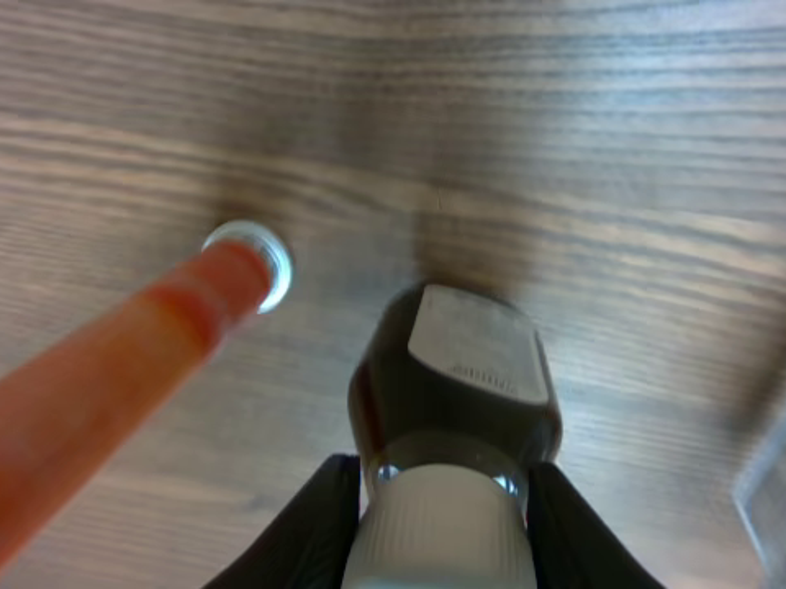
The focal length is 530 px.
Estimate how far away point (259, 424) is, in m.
0.233
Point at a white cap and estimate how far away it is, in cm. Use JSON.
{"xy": [442, 540], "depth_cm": 7.1}
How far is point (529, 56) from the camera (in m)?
0.162
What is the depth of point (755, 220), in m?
0.174
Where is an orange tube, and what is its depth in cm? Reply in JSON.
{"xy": [9, 452], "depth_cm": 9.3}
